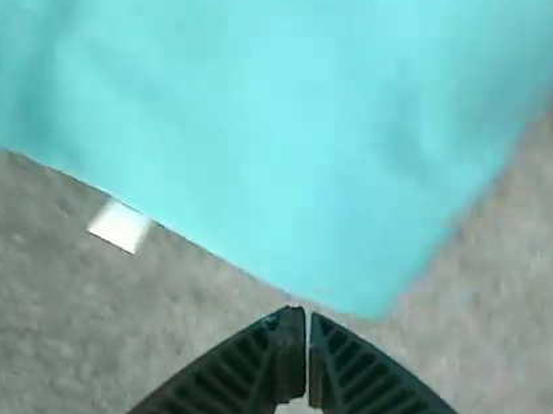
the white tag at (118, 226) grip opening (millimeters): 18
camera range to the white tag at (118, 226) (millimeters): 214
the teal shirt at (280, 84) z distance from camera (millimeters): 193
